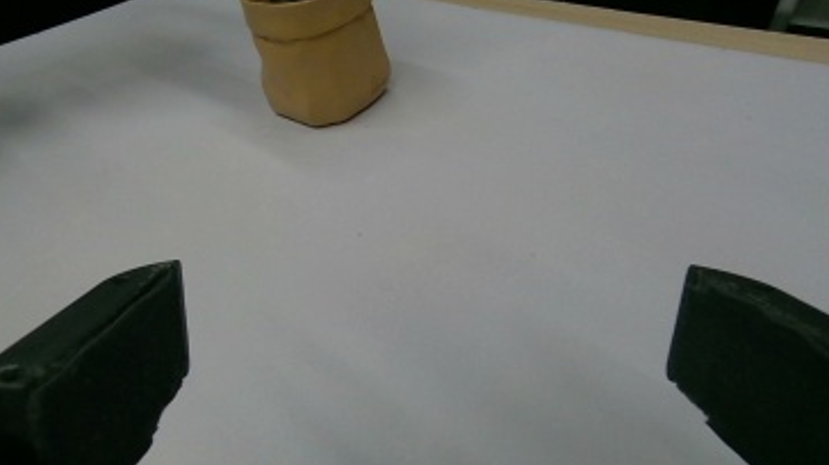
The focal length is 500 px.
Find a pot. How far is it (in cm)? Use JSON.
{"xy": [317, 46], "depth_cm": 28.2}
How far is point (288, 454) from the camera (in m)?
0.165
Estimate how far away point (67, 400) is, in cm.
6.0
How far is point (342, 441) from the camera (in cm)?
16.6
